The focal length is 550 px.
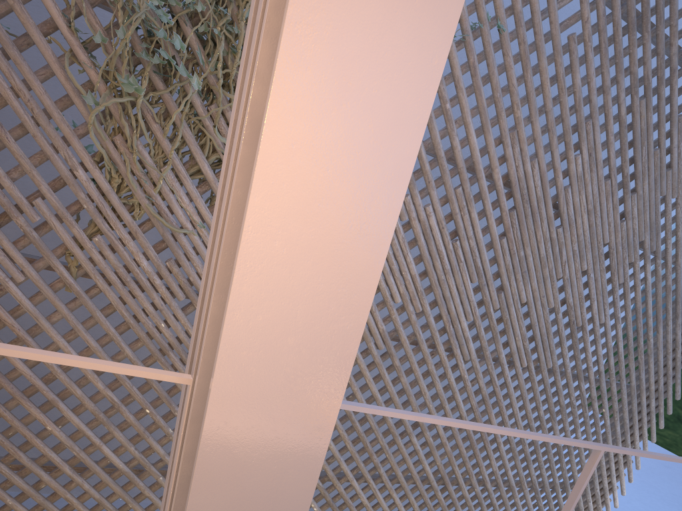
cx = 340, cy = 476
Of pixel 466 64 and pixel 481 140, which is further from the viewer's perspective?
pixel 481 140

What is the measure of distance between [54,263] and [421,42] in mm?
1674

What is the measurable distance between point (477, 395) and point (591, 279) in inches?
33.1

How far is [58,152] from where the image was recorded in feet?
5.58

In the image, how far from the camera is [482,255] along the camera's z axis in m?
2.52

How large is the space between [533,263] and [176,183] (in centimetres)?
173

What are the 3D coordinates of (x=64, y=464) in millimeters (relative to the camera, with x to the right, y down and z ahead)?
(-1074, -42, 2127)

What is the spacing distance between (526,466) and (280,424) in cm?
320

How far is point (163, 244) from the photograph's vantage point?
1955 mm

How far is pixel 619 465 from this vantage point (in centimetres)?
394

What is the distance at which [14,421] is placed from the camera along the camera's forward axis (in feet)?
6.46

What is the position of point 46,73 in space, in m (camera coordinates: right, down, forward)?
(-0.86, -1.17, 1.60)

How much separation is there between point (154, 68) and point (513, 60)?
54.5 inches

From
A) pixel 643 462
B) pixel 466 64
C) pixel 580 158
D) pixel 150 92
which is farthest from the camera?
pixel 643 462

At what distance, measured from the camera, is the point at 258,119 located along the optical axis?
53 centimetres

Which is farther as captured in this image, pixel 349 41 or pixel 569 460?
pixel 569 460

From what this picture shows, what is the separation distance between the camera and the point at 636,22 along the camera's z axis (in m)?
2.30

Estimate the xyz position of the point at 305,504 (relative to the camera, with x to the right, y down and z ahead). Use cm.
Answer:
(-4, 4, 68)

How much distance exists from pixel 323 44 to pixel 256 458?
39 centimetres

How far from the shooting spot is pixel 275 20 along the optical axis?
50 cm

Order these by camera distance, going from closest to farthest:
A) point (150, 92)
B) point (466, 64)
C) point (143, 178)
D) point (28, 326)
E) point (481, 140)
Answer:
point (150, 92), point (143, 178), point (466, 64), point (28, 326), point (481, 140)

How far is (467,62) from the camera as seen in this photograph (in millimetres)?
2129
